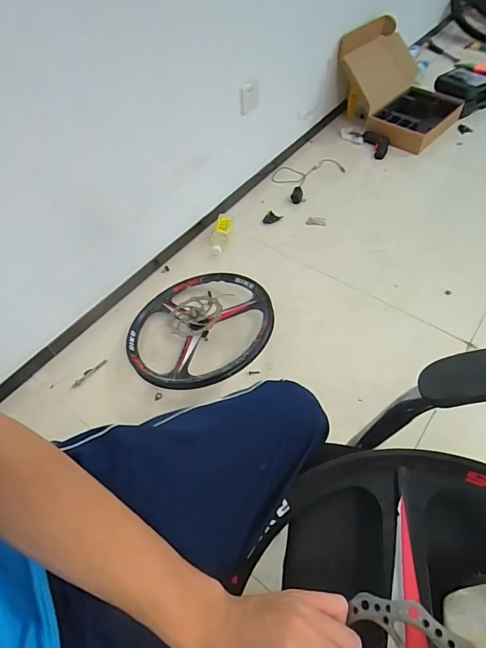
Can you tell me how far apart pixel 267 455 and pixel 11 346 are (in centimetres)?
80.8

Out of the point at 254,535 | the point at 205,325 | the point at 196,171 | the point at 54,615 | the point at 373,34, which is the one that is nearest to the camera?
the point at 54,615

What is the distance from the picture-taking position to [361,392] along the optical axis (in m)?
1.027

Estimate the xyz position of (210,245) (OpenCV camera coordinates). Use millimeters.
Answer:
(-113, -273, 1363)

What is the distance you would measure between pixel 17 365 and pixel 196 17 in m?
0.862

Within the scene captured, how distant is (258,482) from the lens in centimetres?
43.1

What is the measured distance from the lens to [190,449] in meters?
0.414

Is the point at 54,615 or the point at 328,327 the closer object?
the point at 54,615

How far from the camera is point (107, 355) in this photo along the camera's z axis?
111.4 cm

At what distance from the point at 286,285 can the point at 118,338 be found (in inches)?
21.92

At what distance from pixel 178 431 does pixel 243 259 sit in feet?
3.156

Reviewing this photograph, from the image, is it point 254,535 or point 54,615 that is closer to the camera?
point 54,615

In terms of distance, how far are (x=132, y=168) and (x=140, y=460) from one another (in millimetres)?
885

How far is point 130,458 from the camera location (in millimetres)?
411

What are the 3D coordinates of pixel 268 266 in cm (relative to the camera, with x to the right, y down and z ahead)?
(8.9, -20.1, 135.4)

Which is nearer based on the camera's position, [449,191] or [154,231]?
[154,231]

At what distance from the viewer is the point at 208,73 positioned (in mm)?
760

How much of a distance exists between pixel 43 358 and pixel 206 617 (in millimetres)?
970

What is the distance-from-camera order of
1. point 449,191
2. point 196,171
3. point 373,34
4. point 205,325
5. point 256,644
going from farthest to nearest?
point 373,34 > point 449,191 > point 196,171 > point 205,325 > point 256,644

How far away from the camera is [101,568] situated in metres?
0.296

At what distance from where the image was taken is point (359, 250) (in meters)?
1.317

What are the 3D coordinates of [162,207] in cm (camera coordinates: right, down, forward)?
(-24.3, -35.3, 118.2)

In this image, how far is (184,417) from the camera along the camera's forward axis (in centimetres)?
46.6
